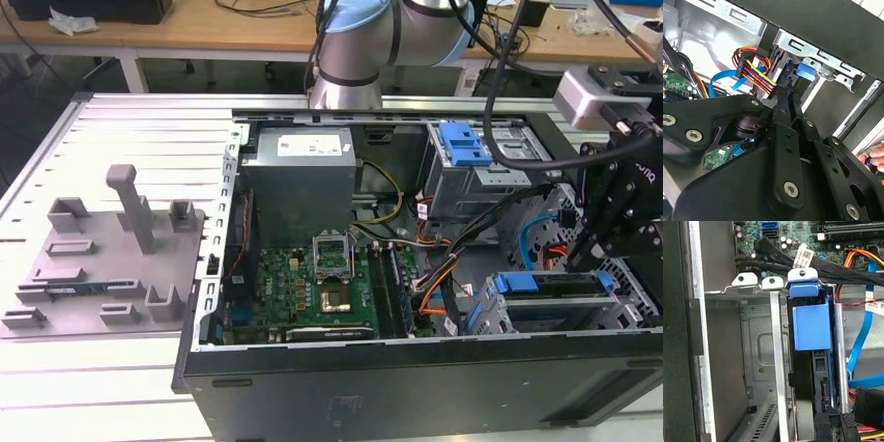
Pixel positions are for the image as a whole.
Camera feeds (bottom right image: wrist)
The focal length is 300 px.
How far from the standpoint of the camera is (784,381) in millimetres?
183

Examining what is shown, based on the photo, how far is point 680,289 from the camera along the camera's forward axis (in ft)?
0.550

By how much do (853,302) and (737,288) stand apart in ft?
0.569

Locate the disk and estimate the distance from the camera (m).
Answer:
(811, 326), 0.174 m

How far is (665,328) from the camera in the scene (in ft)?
0.560

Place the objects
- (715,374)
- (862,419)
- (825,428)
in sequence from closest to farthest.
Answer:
(825,428)
(862,419)
(715,374)

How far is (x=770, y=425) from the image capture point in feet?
0.867

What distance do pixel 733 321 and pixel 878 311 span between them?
14.3 cm

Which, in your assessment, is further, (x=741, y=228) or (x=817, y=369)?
(x=741, y=228)

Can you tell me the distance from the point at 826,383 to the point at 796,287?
0.061 m

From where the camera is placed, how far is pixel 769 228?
1.003ft

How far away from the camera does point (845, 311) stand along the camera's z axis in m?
0.324

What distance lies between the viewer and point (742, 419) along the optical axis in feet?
0.961

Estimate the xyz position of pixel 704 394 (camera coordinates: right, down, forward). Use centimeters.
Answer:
(-3.8, 3.5, 17.8)

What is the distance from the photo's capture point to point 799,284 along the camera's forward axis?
17.2 centimetres

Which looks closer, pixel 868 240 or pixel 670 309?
pixel 670 309

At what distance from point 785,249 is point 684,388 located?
186mm

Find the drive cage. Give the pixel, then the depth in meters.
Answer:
(746, 354), 0.340 meters

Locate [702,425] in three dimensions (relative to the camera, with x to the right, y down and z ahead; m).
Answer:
(-0.039, 0.053, 0.179)
